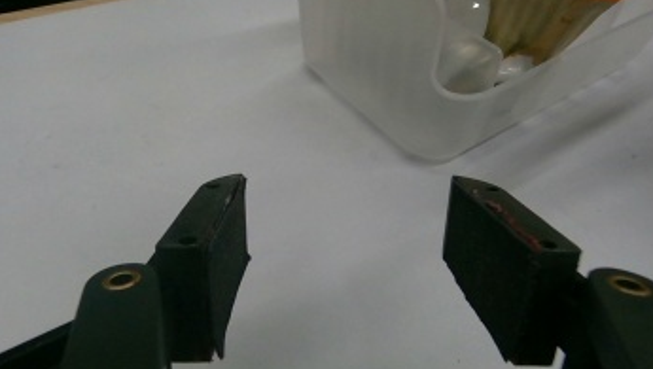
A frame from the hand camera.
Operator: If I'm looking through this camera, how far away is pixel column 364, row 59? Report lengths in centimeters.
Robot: 21.6 centimeters
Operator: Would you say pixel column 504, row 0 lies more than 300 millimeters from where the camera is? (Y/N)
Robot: N
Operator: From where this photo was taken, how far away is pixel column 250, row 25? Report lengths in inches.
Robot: 12.4 inches
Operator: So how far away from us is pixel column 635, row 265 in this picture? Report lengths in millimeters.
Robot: 192 millimeters
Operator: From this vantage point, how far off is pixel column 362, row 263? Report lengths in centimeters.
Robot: 18.2 centimeters
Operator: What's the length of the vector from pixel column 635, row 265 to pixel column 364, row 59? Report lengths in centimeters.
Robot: 15.9 centimeters
